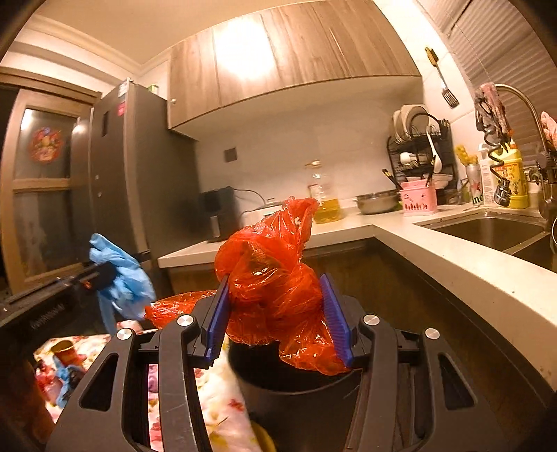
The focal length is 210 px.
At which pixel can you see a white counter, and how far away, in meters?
[453,257], 0.243 meters

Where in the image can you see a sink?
[487,232]

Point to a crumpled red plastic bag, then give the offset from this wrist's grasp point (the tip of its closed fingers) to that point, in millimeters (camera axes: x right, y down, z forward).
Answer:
[275,278], offset (-2, -12, -29)

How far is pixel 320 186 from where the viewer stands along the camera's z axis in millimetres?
1100

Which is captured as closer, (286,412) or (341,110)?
(286,412)

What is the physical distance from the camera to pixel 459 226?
1.756 feet

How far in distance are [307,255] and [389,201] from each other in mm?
564

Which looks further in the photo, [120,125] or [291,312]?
[120,125]

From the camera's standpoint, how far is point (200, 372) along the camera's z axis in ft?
1.083

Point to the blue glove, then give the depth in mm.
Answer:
(122, 275), 133 mm

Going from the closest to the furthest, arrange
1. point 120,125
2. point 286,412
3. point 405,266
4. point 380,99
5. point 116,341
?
point 116,341 → point 286,412 → point 405,266 → point 120,125 → point 380,99

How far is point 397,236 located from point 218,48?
141.0 centimetres

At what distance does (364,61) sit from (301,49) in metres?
0.349

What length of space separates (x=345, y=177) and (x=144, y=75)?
214.1cm

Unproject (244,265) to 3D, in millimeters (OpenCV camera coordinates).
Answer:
(-16, 18, 103)

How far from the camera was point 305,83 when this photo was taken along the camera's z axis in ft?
2.999

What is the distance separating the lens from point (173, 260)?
91.8 centimetres

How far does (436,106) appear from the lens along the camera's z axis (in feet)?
2.545

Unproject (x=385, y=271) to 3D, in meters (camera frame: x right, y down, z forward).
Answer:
(0.404, 0.162, 0.721)

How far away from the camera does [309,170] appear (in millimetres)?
1132

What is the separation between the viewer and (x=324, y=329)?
0.100 meters

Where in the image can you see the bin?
(296, 389)
